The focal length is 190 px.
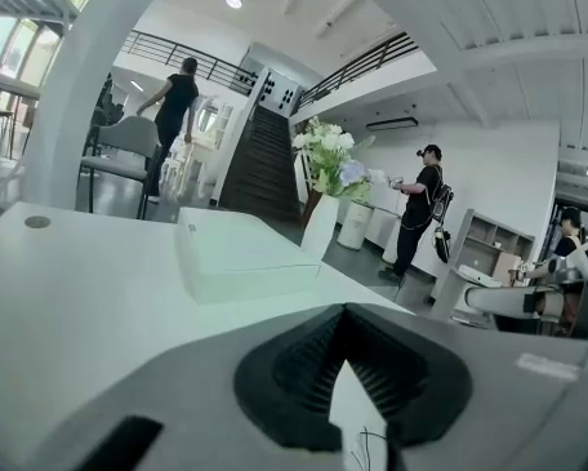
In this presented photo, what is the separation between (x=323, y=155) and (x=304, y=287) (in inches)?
12.24

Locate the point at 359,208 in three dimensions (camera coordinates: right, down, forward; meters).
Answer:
(0.955, -0.395, 2.739)

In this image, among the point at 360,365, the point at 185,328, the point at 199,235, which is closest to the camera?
the point at 360,365

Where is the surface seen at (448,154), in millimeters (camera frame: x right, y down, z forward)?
(2352, -1238, 2242)

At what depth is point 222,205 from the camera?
2842 mm

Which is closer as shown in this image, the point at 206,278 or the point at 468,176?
the point at 206,278

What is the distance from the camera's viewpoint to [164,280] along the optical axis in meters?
0.31

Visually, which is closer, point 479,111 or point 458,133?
point 479,111

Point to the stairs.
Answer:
(259, 161)

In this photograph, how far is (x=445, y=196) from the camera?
1.74m

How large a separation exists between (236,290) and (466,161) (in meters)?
3.25

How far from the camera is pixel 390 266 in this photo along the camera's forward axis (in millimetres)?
2393

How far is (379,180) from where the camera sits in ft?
1.48

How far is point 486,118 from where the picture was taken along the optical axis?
1569mm

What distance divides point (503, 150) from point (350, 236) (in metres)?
2.60

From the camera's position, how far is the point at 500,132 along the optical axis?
1.51m

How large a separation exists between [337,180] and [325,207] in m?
0.08

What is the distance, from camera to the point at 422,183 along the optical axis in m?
1.74
